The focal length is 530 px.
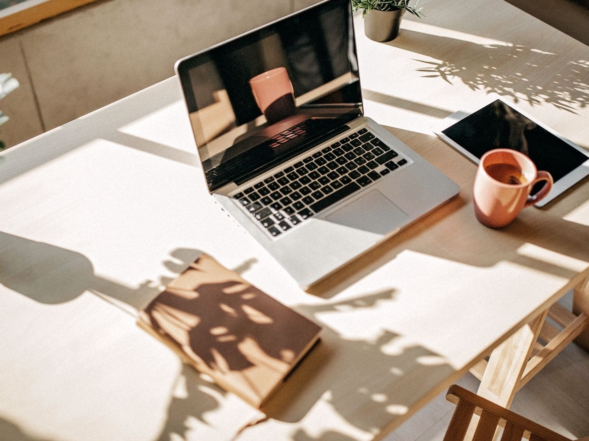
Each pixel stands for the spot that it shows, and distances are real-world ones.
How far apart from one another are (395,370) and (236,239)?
1.17 feet

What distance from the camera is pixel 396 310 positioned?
0.88 m

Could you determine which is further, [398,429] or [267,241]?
[398,429]

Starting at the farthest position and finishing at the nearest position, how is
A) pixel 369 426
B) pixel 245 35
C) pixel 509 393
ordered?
pixel 509 393 > pixel 245 35 > pixel 369 426

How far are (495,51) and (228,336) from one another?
1001 millimetres

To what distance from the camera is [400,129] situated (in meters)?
1.14

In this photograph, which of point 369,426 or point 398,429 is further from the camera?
point 398,429

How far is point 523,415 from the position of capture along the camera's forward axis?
156cm

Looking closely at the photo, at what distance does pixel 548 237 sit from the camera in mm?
976

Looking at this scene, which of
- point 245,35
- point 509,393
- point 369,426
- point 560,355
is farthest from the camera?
point 560,355

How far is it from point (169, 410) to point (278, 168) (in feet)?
1.57

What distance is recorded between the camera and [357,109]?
1.12 meters

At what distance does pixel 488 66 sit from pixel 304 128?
54 cm

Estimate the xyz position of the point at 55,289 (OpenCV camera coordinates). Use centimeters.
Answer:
(-41, 12, 89)

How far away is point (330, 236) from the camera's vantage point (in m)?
0.93

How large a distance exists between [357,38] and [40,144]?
805mm

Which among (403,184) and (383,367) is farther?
(403,184)

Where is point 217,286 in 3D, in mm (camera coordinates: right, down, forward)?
(-126, 107, 866)

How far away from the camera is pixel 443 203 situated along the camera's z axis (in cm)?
102

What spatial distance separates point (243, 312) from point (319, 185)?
0.98 feet

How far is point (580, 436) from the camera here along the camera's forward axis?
1528mm

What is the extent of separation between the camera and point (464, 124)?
1.15 m

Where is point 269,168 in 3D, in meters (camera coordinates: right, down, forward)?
(-0.05, -0.10, 1.02)
